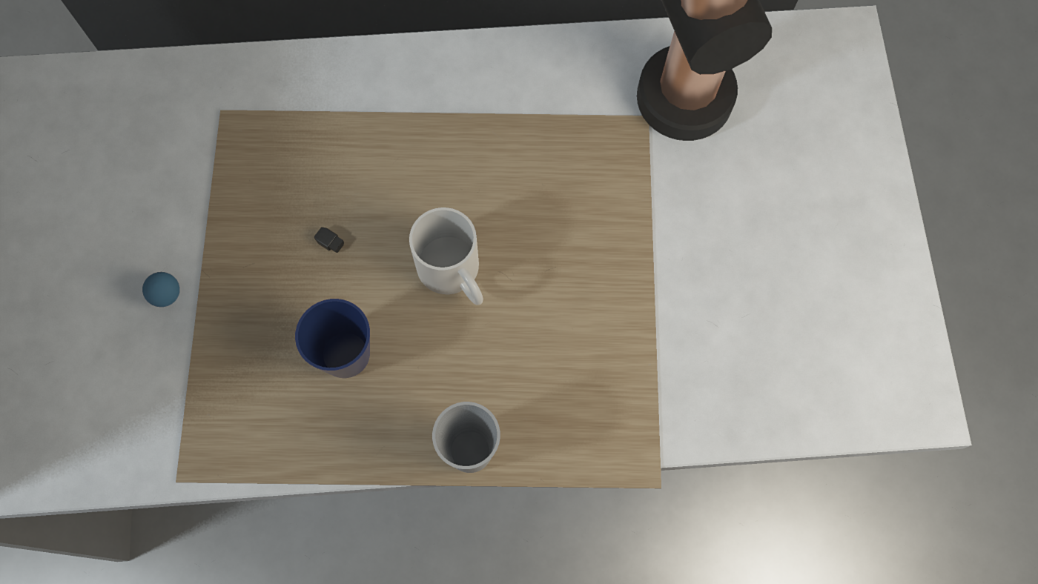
Which is at less depth: pixel <666, 24> or the cup located at <466, 436>?
(a) pixel <666, 24>
(b) the cup located at <466, 436>
Answer: (b)
Which is at less depth: pixel <660, 15> or pixel <710, 68>?
(a) pixel <660, 15>
(b) pixel <710, 68>
Answer: (b)
Along the viewing direction, how far away is the ball located at <161, 289>?
(a) 108.2 centimetres
(b) 159.7 centimetres
Answer: (a)
Checking: how far is the mug located at <445, 248> from my camera right now?
(a) 113.3 centimetres
(b) 64.4 centimetres
Answer: (a)
Checking: how far is the cup located at <466, 436> from the ball located at <161, 289>?
(a) 65.0 centimetres
(b) 37.5 centimetres
(c) 21.6 centimetres
(d) 112.6 centimetres
Answer: (b)
Using depth, how far is the mug located at <445, 248> from pixel <130, 333>?
(a) 92.2 centimetres
(b) 58.2 centimetres
(c) 36.7 centimetres
Answer: (c)
Tell me how far it is between pixel <710, 68> and pixel <182, 454>.
(a) 18.5 centimetres
(b) 70.2 centimetres
(c) 136.7 centimetres
(d) 36.1 centimetres
Answer: (b)
